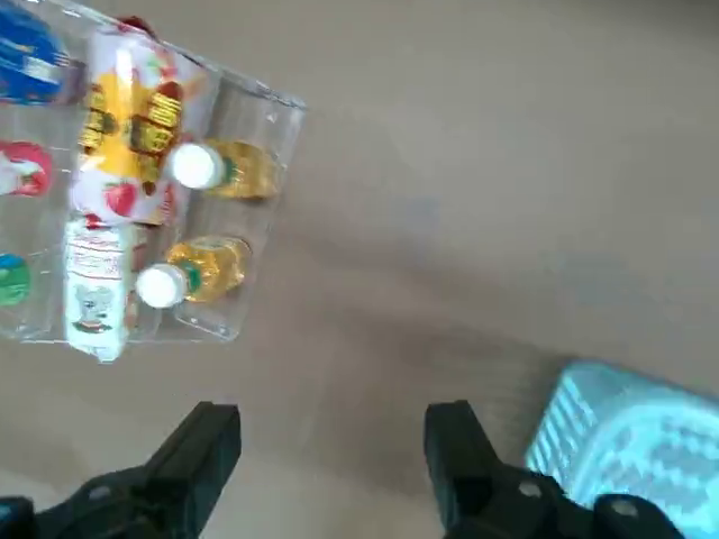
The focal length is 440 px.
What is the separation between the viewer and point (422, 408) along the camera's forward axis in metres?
0.569

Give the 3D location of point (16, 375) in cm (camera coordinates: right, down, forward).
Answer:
(-50.9, 14.9, 63.3)

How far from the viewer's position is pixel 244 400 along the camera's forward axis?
0.597 meters

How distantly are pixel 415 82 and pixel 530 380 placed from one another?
1.274 feet

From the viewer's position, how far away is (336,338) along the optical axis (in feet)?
1.855

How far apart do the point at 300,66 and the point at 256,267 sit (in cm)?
25.0

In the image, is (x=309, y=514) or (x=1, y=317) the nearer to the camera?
(x=1, y=317)

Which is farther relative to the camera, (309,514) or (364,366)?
(309,514)

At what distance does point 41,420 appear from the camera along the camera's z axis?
0.642 m

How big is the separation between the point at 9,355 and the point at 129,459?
0.231 meters

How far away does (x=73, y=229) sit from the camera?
39.8 centimetres

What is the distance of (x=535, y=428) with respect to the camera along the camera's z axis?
1.823ft

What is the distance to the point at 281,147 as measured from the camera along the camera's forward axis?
0.530 meters

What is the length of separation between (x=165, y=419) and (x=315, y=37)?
0.546 meters

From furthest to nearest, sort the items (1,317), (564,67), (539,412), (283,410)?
(283,410), (539,412), (564,67), (1,317)

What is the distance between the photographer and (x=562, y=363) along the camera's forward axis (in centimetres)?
53.7

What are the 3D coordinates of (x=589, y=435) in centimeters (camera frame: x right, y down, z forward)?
(19.5, 13.9, 37.2)
